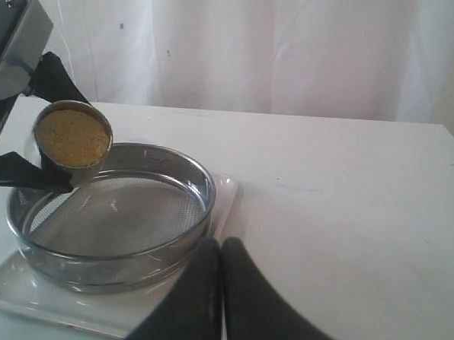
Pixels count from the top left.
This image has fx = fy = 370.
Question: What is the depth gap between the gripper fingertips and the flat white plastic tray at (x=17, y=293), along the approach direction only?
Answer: 17.5 centimeters

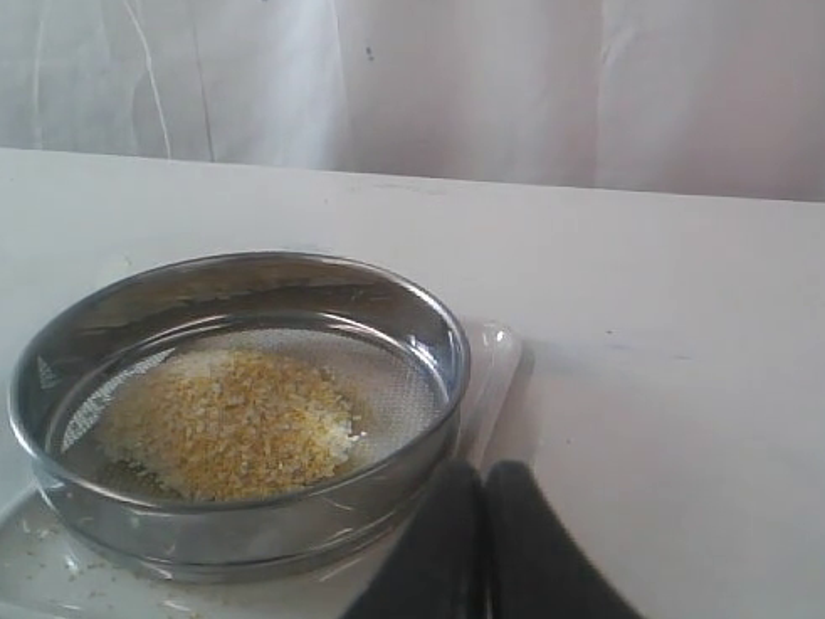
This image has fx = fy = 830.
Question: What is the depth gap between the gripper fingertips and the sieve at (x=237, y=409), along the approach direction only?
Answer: 24.4 centimeters

